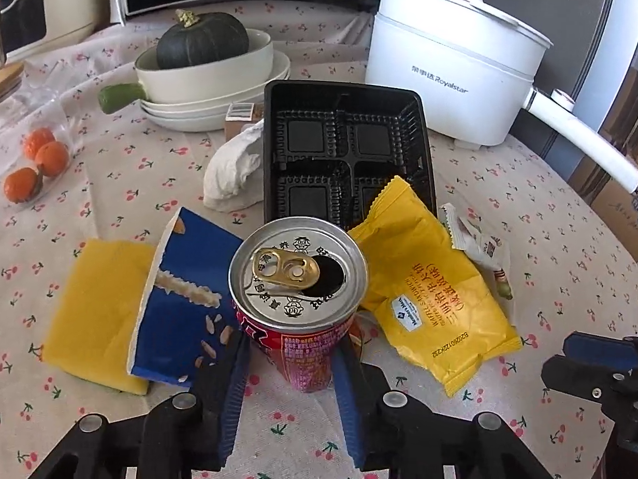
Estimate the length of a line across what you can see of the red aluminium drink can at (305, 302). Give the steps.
True span: about 4.5 cm
Edges: (229, 272), (351, 321)
Span in pixels = sqrt((351 - 229)^2 + (321 - 272)^2) = 131 px
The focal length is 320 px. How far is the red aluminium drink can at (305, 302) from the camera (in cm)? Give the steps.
Distance from the camera = focal length * true span / span in pixels = 320 * 4.5 / 131 = 11.0 cm
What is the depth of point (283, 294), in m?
0.105
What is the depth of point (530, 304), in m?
0.197
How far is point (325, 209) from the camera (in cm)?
21.2
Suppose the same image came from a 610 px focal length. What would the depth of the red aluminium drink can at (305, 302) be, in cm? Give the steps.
Distance from the camera = focal length * true span / span in pixels = 610 * 4.5 / 131 = 21.0 cm
